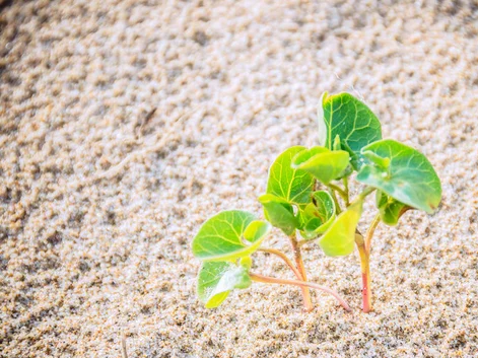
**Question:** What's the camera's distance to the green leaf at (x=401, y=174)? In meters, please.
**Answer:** approximately 0.263 metres

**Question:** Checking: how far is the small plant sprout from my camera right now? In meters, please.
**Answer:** approximately 0.290 metres

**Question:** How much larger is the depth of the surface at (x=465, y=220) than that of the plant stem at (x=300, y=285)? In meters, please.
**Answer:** approximately 0.063 metres

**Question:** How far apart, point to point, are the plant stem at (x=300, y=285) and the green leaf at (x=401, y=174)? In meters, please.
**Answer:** approximately 0.071 metres

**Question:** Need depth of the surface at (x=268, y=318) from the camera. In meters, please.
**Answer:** approximately 0.335 metres

